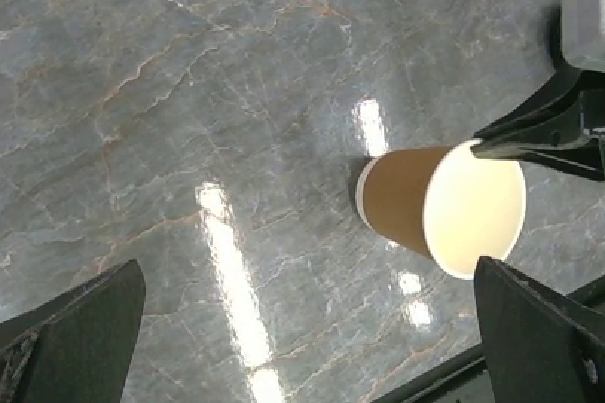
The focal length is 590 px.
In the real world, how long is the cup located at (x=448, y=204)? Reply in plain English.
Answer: Looks like 11.2 cm.
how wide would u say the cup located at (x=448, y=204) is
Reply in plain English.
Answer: It measures about 7.7 cm.
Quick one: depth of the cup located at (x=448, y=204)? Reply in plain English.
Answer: 40.9 cm or so.
